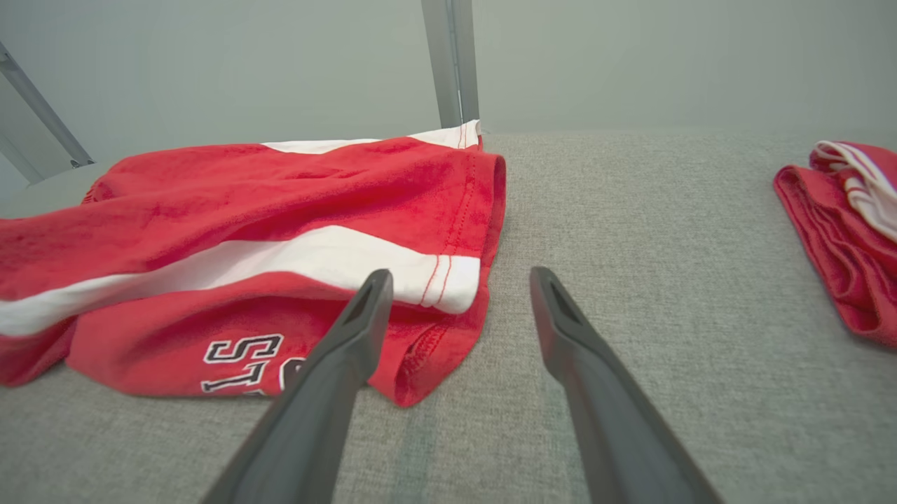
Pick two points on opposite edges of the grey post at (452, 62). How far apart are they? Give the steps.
Actual size: about 7.3 cm
Endpoints: (431, 64), (475, 61)
Size in the image = sqrt((475 - 431)^2 + (64 - 61)^2) = 44 px
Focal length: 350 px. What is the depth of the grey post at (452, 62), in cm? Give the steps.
Depth = focal length * actual size / size in the image = 350 * 7.3 / 44 = 58.1 cm
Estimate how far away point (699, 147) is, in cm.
25.4
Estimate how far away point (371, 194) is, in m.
0.18
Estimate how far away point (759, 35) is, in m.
0.46
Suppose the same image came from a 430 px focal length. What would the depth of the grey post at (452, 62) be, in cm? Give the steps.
Depth = focal length * actual size / size in the image = 430 * 7.3 / 44 = 71.3 cm
